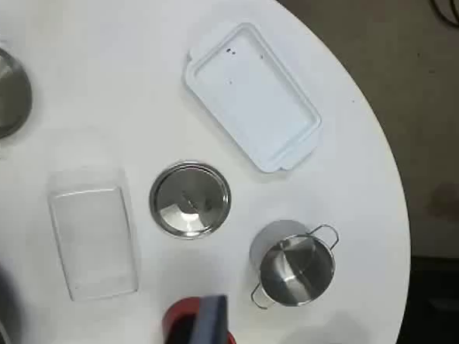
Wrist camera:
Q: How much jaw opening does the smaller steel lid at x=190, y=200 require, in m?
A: 0.096 meters
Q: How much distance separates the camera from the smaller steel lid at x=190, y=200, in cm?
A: 67.4 centimeters
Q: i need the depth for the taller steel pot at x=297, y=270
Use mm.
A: 667 millimeters
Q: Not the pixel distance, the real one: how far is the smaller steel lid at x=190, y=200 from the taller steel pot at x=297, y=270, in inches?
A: 6.0 inches
